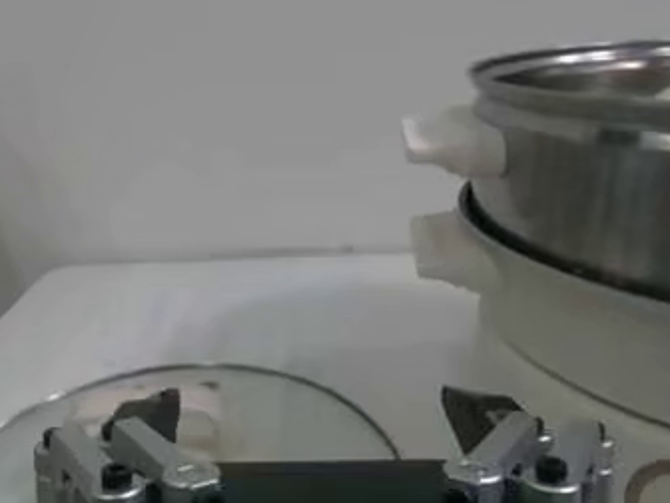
Hey, which is nearer the camera, the spot at [304, 172] or the spot at [335, 310]? Answer in a sentence. Of the spot at [304, 172] and the spot at [335, 310], nearest the camera position is the spot at [335, 310].
Camera distance of the spot at [413, 108]? No need to be exact. Answer in a sentence. The estimated depth of the spot at [413, 108] from the camera is 674 mm.
Taking depth into account, what's the distance between the spot at [202, 184] and the spot at [413, 108]? No need to be exact. Reply in plain English. Straight-line distance, the spot at [202, 184] to the spot at [413, 108]: 233 mm.
